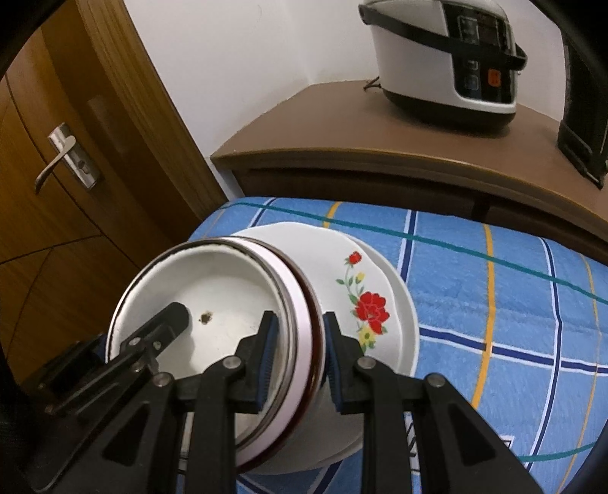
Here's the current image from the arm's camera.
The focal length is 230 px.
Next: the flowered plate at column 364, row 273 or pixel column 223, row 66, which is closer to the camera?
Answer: flowered plate at column 364, row 273
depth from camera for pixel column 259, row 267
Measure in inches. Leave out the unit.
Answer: 4.2
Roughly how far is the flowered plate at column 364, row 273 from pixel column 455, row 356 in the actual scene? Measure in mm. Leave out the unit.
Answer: 89
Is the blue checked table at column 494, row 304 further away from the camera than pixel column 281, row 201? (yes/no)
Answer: no
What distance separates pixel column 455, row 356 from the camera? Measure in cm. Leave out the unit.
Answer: 12.1
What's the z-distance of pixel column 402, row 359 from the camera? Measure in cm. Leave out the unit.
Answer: 12.9
